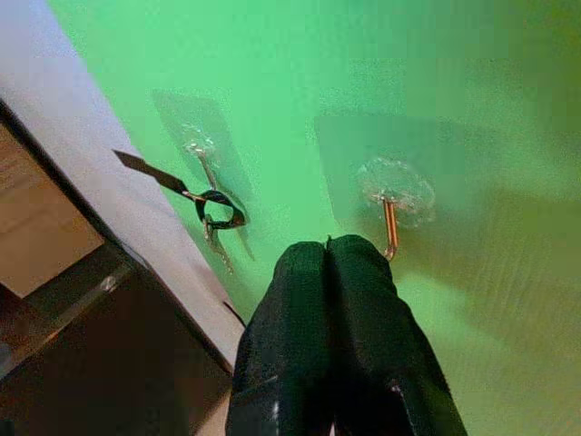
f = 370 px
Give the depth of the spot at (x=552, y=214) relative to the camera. 79 millimetres
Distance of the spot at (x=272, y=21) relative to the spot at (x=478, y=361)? 133 millimetres
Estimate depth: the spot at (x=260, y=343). 66 millimetres
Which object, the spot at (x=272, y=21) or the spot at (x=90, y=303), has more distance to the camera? the spot at (x=90, y=303)
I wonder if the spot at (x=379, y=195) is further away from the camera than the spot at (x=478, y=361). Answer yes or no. no
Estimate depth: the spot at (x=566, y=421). 123 millimetres
